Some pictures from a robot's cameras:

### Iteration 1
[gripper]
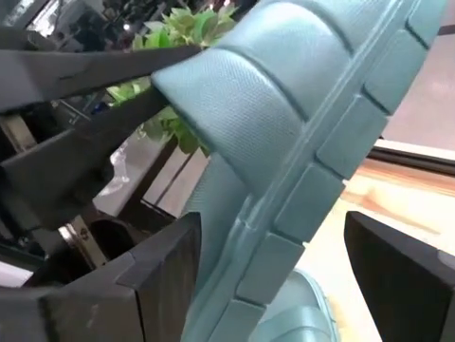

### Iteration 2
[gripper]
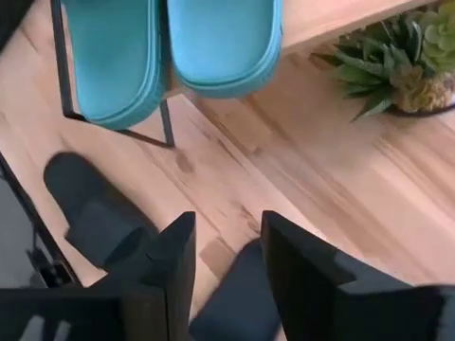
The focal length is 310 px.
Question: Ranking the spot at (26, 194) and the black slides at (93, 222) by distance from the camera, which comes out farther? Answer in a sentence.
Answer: Of the pair the spot at (26, 194) and the black slides at (93, 222), the one farther out is the spot at (26, 194).

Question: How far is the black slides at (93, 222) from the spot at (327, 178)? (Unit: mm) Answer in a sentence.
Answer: The direct distance between the black slides at (93, 222) and the spot at (327, 178) works out to 294 millimeters.

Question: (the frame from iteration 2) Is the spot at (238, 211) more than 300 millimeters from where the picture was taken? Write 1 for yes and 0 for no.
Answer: 1

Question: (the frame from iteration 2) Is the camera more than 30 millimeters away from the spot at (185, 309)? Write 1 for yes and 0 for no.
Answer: 1

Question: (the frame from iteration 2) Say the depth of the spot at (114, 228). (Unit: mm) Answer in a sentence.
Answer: From the lens, the spot at (114, 228) is about 380 millimeters away.

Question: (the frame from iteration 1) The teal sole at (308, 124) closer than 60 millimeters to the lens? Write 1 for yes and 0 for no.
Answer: 0

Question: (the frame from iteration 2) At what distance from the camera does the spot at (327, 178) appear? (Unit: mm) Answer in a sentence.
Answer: Looking through the camera, the spot at (327, 178) is about 356 millimeters away.

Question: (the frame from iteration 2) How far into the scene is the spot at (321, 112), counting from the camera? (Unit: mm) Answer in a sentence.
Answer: From the lens, the spot at (321, 112) is about 364 millimeters away.

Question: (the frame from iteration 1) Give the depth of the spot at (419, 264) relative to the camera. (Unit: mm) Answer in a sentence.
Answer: The camera sees the spot at (419, 264) at a depth of 65 millimeters.

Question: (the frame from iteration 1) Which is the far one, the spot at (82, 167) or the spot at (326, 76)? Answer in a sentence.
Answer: Comparing how far the spot at (82, 167) and the spot at (326, 76) are from the camera, the farther is the spot at (82, 167).

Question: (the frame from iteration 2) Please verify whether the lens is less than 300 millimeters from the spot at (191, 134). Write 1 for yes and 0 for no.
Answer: 0

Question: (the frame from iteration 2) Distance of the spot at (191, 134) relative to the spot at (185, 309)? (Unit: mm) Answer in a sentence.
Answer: As the crow flies, the spot at (185, 309) to the spot at (191, 134) is 350 millimeters.

